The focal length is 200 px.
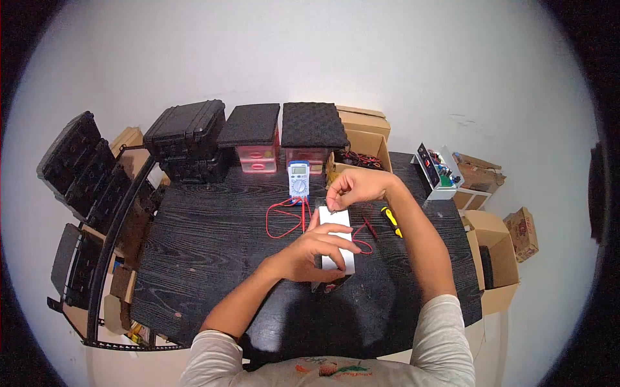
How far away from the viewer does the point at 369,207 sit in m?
0.638

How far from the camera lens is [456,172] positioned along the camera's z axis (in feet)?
2.058

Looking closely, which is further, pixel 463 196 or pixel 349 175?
pixel 463 196

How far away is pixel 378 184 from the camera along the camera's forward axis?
0.347 metres

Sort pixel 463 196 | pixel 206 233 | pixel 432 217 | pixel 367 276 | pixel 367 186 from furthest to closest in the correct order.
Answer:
pixel 463 196, pixel 432 217, pixel 206 233, pixel 367 276, pixel 367 186

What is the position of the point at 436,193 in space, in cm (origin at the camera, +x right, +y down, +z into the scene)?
(52.7, 0.2, 64.4)

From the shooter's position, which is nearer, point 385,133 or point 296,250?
point 296,250

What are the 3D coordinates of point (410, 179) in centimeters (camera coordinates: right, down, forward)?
(44.7, -5.5, 72.9)

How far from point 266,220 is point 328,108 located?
45.8cm

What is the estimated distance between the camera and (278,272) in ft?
1.066

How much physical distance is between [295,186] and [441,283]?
0.488 metres

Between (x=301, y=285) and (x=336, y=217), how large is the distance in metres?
0.221

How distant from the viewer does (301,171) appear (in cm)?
62.3

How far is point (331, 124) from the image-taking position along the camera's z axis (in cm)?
61.9

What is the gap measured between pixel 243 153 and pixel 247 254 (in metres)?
0.347

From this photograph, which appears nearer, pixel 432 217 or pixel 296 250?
pixel 296 250

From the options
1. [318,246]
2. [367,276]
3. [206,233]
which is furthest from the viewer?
[206,233]

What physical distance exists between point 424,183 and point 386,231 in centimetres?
30.2

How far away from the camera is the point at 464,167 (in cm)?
123.5

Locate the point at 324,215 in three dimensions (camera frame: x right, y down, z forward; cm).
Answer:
(4.5, 4.5, 39.2)

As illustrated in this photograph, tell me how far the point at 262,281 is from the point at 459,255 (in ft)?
2.275

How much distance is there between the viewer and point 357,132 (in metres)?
0.717

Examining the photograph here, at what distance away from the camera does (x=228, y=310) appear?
1.086 feet
